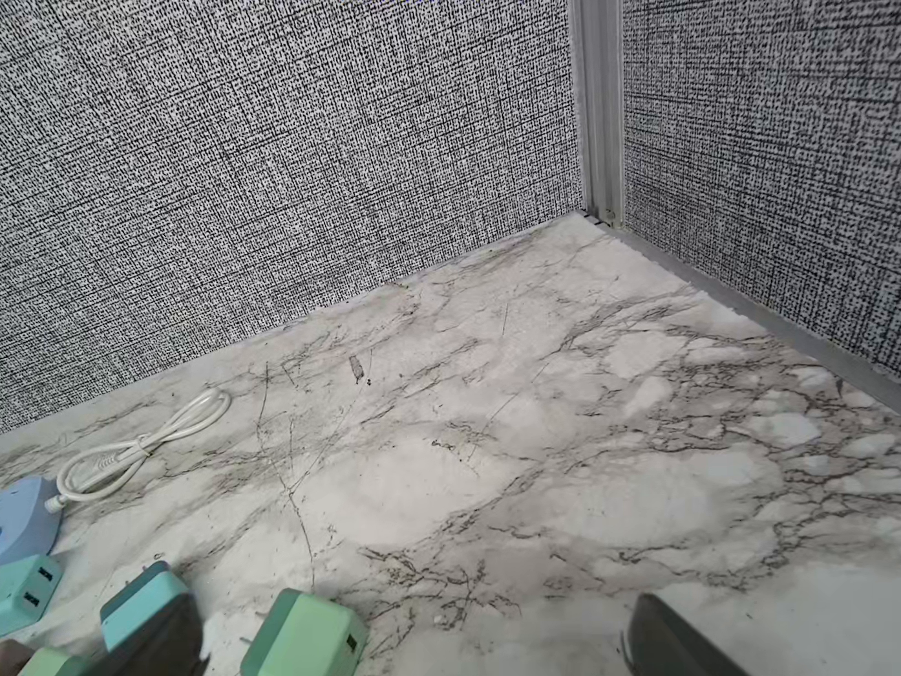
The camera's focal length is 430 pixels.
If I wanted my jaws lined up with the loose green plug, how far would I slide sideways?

left by 5.2 cm

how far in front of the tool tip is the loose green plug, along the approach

roughly 6.4 cm

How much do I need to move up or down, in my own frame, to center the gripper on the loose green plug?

down by 11.1 cm

